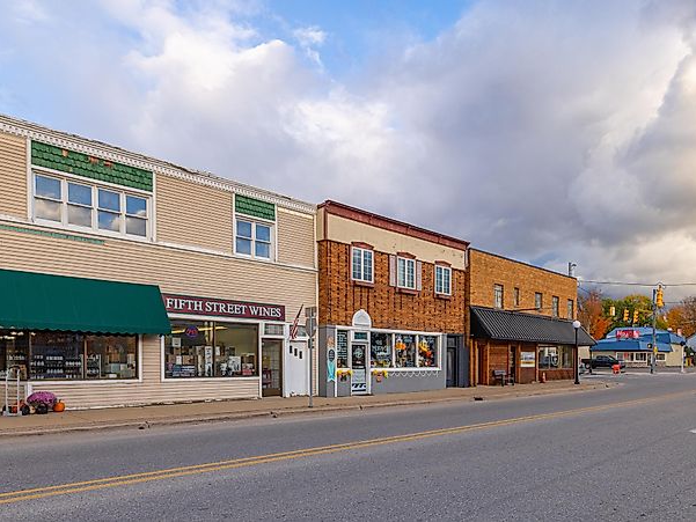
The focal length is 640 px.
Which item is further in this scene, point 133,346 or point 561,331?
point 561,331

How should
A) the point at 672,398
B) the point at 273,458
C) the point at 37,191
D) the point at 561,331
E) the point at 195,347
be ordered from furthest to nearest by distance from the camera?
the point at 561,331 > the point at 672,398 > the point at 195,347 > the point at 37,191 > the point at 273,458

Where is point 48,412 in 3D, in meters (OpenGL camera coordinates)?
(-6.97, -3.53, -15.09)

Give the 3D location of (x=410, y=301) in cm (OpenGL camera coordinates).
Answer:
(259, -168, -2664)

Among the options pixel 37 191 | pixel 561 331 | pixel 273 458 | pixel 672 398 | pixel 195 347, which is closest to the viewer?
pixel 273 458

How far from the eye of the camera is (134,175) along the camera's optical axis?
17.7m

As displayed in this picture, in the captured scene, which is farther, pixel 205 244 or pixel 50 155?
pixel 205 244

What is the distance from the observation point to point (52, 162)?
16.0 meters

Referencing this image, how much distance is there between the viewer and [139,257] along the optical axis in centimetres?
1762

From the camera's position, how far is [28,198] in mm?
15464

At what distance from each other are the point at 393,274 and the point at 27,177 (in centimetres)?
1419

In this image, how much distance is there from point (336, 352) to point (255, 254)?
15.6 ft

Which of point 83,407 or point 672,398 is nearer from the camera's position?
point 83,407

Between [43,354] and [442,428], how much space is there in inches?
383

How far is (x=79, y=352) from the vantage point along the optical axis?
53.8 feet

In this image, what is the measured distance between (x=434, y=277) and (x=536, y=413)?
11.5m

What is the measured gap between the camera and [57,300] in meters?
15.3

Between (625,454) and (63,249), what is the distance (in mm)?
13292

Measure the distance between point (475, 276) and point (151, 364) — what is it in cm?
1753

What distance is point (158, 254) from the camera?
1803 centimetres

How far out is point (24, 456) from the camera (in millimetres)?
9759

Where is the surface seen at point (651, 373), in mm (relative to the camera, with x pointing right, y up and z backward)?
(26600, -9848, -56117)

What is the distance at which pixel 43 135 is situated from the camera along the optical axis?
51.8ft
